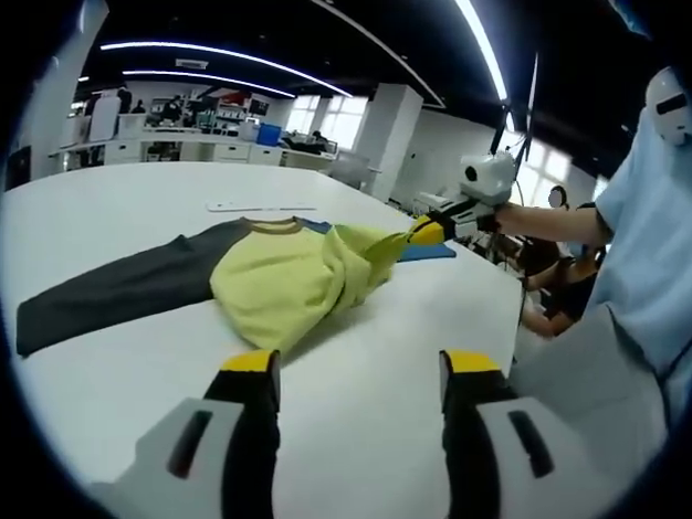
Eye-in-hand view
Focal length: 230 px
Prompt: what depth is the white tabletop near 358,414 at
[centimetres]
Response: Approx. 16.5 centimetres

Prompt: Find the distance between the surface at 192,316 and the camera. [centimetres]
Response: Approx. 19.7 centimetres

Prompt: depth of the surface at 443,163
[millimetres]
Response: Approx. 4434 millimetres

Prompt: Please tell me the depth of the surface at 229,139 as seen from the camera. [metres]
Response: Approx. 2.164 metres

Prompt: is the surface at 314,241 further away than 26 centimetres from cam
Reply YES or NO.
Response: YES

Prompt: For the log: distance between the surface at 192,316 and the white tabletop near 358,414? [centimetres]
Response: Approx. 18.5 centimetres

